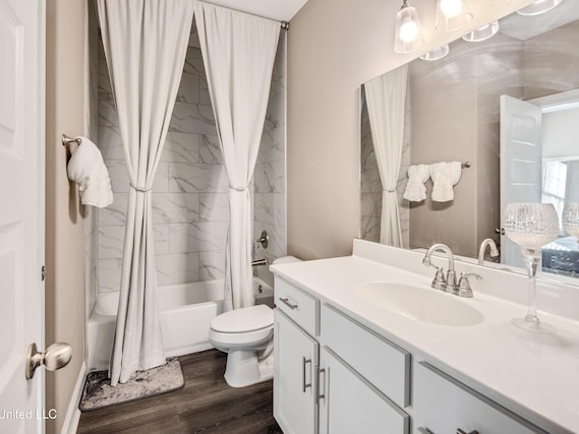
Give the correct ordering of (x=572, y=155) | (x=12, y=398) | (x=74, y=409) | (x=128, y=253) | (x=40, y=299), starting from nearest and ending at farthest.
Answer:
(x=12, y=398) < (x=40, y=299) < (x=572, y=155) < (x=74, y=409) < (x=128, y=253)

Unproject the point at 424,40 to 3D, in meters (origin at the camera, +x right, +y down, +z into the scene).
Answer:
(0.62, -0.81, 1.41)

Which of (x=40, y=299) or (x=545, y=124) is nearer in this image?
(x=40, y=299)

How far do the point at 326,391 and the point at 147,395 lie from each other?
1.31 metres

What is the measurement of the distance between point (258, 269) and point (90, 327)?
1.48 meters

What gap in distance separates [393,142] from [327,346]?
1064mm

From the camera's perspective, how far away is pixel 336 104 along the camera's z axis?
2039 mm

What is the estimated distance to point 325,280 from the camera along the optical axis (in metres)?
1.31

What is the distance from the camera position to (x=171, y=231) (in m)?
3.04

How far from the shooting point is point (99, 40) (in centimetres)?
264

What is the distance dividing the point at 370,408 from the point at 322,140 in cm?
170

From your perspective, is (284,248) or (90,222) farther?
(284,248)

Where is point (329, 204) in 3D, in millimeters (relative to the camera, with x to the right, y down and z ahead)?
(277, -84, 2131)

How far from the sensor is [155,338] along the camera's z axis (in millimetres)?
2135

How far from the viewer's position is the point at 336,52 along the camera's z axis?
6.63ft

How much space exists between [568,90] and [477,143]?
31 cm

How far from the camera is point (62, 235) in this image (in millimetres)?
1340

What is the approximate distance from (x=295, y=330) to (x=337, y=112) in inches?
55.3

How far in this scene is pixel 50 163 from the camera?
1214mm

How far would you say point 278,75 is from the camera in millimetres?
2820

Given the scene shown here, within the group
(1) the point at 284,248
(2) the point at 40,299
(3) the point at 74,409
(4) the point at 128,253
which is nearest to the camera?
(2) the point at 40,299

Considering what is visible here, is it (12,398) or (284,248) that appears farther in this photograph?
(284,248)

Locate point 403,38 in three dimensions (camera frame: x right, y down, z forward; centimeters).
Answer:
(53, -83, 142)
